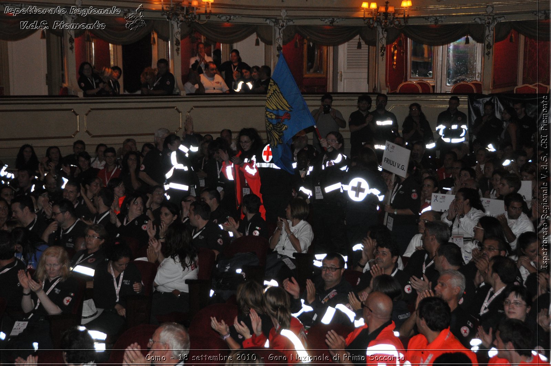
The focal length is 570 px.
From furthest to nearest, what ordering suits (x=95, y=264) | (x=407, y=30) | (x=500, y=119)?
1. (x=407, y=30)
2. (x=500, y=119)
3. (x=95, y=264)

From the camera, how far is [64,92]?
1491 centimetres

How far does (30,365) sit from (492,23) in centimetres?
1352

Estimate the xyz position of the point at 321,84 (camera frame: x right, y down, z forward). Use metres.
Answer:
(1.52, -3.27, 18.84)

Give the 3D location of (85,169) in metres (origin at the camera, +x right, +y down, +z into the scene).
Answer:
(-3.16, -0.23, 9.42)

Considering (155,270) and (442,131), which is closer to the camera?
(155,270)

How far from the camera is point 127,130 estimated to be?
1273cm

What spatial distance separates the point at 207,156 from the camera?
32.1 feet

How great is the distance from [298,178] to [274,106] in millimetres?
1356

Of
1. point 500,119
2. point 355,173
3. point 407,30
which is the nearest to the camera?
point 355,173

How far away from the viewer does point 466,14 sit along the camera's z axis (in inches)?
559

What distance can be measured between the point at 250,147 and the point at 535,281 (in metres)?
4.21

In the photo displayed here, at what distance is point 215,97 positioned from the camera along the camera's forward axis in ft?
44.3

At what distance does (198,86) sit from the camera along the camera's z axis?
13891 millimetres

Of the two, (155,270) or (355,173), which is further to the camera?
(355,173)

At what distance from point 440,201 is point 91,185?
15.0 feet

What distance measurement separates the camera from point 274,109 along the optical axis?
7004mm

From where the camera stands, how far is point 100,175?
924 cm

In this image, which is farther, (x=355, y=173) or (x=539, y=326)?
(x=355, y=173)

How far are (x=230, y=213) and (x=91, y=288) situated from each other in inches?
76.7

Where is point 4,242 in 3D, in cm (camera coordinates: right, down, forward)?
(-245, 54, 512)

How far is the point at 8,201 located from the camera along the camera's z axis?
7.55 meters

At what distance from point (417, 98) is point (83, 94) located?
8.07 metres
